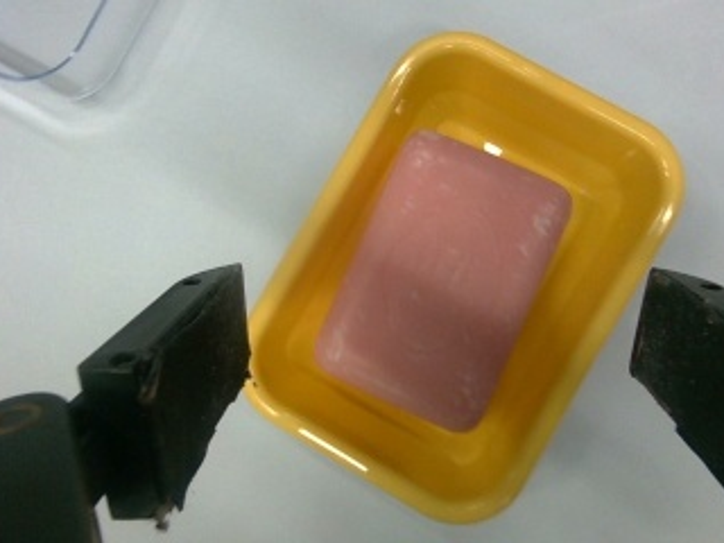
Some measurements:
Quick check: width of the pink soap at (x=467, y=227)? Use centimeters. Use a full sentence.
To fit around the pink soap at (x=467, y=227), the fingers should spread 5.0 cm.
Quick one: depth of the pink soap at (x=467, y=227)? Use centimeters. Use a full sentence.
The depth of the pink soap at (x=467, y=227) is 13.8 cm.
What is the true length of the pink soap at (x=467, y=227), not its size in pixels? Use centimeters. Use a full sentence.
The real-world length of the pink soap at (x=467, y=227) comes to approximately 7.5 cm.
